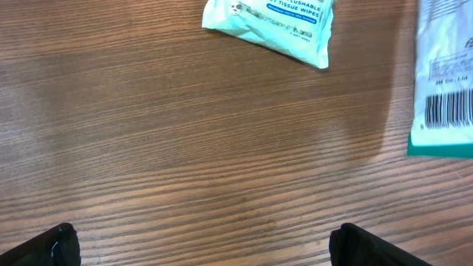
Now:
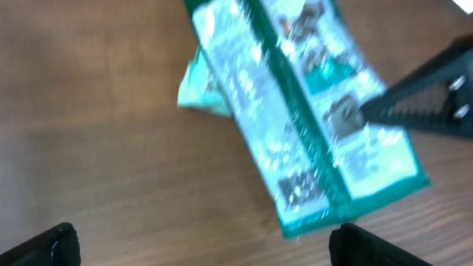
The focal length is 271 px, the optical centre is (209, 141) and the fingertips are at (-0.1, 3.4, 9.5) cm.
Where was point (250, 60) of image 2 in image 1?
out of view
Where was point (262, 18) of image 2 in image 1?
out of view
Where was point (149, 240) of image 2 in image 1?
[169, 172]
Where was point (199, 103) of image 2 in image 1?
[227, 25]
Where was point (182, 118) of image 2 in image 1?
[207, 42]
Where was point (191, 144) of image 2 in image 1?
[216, 72]
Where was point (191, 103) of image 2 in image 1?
[217, 24]
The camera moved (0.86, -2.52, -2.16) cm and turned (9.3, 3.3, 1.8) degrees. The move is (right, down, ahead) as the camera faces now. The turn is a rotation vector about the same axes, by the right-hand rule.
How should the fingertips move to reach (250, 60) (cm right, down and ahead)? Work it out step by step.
Same point in image 1: out of view, so can't triangulate
Estimated depth ≈ 25.3 cm
Right of the camera = (x - centre x) * depth / focal length = (250 - 209) * 25.3 / 271 = 3.8 cm
Down from the camera = (y - centre y) * depth / focal length = (60 - 141) * 25.3 / 271 = -7.6 cm
From the fingertips = (right, down, depth) - fingertips = (3.8, -7.6, 25.3) - (-0.1, 3.4, 9.5) = (3.9, -11.0, 15.8) cm
Between the fingers? no
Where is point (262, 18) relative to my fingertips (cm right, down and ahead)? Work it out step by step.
Same point in image 1: out of view, so can't triangulate
Estimated depth ≈ 24.4 cm
Right of the camera = (x - centre x) * depth / focal length = (262 - 209) * 24.4 / 271 = 4.8 cm
Down from the camera = (y - centre y) * depth / focal length = (18 - 141) * 24.4 / 271 = -11.1 cm
From the fingertips = (right, down, depth) - fingertips = (4.8, -11.1, 24.4) - (-0.1, 3.4, 9.5) = (4.9, -14.5, 14.9) cm
Between the fingers? no
